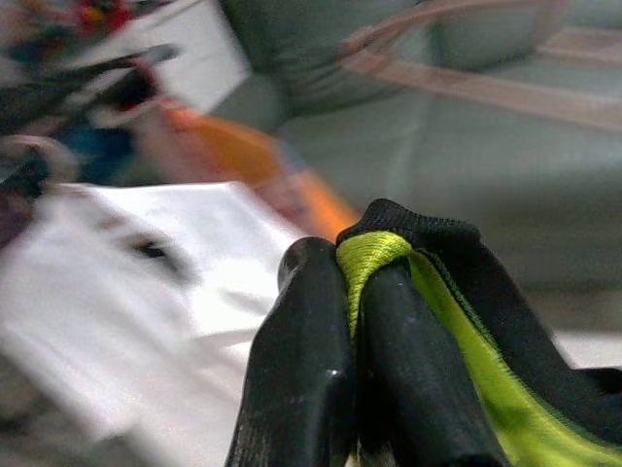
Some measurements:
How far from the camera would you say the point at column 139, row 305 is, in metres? Approx. 0.580 metres.
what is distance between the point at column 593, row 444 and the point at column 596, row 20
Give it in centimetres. Approx. 112.7 centimetres.
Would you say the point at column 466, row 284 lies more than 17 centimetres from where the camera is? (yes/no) No.
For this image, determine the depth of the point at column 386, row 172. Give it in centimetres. Approx. 86.6 centimetres.
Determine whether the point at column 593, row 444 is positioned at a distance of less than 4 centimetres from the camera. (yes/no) No.
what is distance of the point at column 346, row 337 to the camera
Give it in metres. Approx. 0.061 metres.
